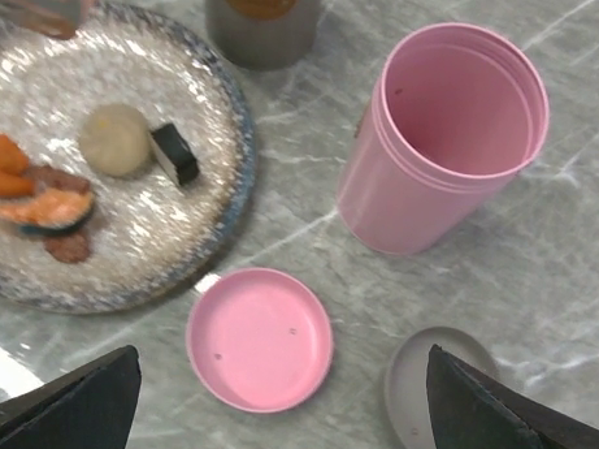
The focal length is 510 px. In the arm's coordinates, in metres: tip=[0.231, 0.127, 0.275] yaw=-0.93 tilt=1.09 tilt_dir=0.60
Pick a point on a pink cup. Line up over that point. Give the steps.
Pink cup: pixel (454, 124)
Spot straight below the gripper: (269, 390)
Offset right in the picture ≈ 0.143 m
Offset up in the picture ≈ 0.205 m
Picture right, in the arm's axes = (cos(yaw), sin(yaw)) = (cos(-0.93), sin(-0.93)) = (0.598, -0.802)
Picture up, in the arm's axes = (-sin(yaw), cos(yaw)) = (0.802, 0.598)
Move = offset right × picture right + offset up × picture up = 0.143 × (0.598, -0.802) + 0.205 × (0.802, 0.598) = (0.250, 0.008) m
Goal = tip + move = (0.231, 0.127) + (0.250, 0.008) = (0.481, 0.135) m
Length of the move = √(0.250² + 0.008²) = 0.250 m
Lined up before moving (within 0.02 m)? 0.250 ≥ 0.02, so no
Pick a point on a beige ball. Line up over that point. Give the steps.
Beige ball: pixel (113, 139)
Spot straight below the gripper: (269, 390)
Offset right in the picture ≈ -0.122 m
Offset up in the picture ≈ 0.187 m
Picture right, in the arm's axes = (cos(yaw), sin(yaw)) = (cos(-0.93), sin(-0.93)) = (0.598, -0.802)
Picture up, in the arm's axes = (-sin(yaw), cos(yaw)) = (0.802, 0.598)
Move = offset right × picture right + offset up × picture up = -0.122 × (0.598, -0.802) + 0.187 × (0.802, 0.598) = (0.077, 0.210) m
Goal = tip + move = (0.231, 0.127) + (0.077, 0.210) = (0.308, 0.337) m
Length of the move = √(0.077² + 0.210²) = 0.224 m
Lined up before moving (within 0.02 m)? 0.224 ≥ 0.02, so no
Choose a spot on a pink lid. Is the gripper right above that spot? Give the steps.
Pink lid: pixel (260, 344)
Spot straight below the gripper: (269, 390)
Offset right in the picture ≈ -0.007 m
Offset up in the picture ≈ 0.036 m
Picture right, in the arm's axes = (cos(yaw), sin(yaw)) = (cos(-0.93), sin(-0.93)) = (0.598, -0.802)
Picture up, in the arm's axes = (-sin(yaw), cos(yaw)) = (0.802, 0.598)
Move = offset right × picture right + offset up × picture up = -0.007 × (0.598, -0.802) + 0.036 × (0.802, 0.598) = (0.025, 0.027) m
Goal = tip + move = (0.231, 0.127) + (0.025, 0.027) = (0.256, 0.154) m
Length of the move = √(0.025² + 0.027²) = 0.037 m
Lined up (within 0.02 m)? 0.037 ≥ 0.02, so no
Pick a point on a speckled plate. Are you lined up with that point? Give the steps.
Speckled plate: pixel (12, 81)
Spot straight below the gripper: (269, 390)
Offset right in the picture ≈ -0.223 m
Offset up in the picture ≈ 0.258 m
Picture right, in the arm's axes = (cos(yaw), sin(yaw)) = (cos(-0.93), sin(-0.93)) = (0.598, -0.802)
Picture up, in the arm's axes = (-sin(yaw), cos(yaw)) = (0.802, 0.598)
Move = offset right × picture right + offset up × picture up = -0.223 × (0.598, -0.802) + 0.258 × (0.802, 0.598) = (0.074, 0.333) m
Goal = tip + move = (0.231, 0.127) + (0.074, 0.333) = (0.305, 0.460) m
Length of the move = √(0.074² + 0.333²) = 0.341 m
Lined up (within 0.02 m)? 0.341 ≥ 0.02, so no
